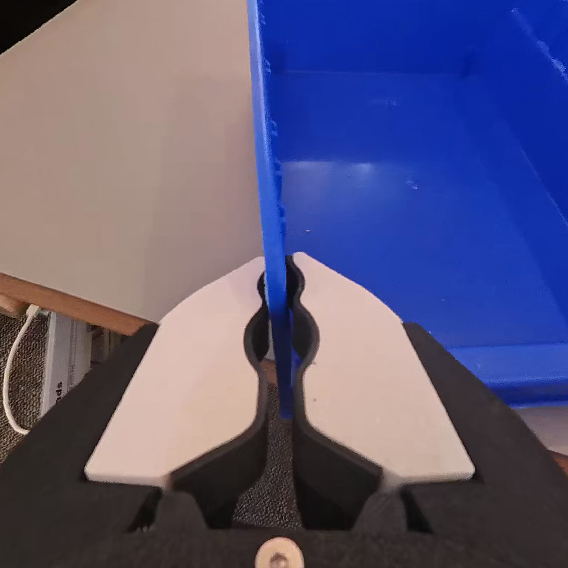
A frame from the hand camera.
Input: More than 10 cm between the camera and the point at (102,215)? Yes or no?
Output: yes
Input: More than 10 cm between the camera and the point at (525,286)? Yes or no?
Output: yes
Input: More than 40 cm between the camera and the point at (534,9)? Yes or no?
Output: no
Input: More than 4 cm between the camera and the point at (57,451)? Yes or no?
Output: yes
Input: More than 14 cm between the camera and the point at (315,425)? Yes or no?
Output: no
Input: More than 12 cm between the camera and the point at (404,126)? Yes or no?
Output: yes
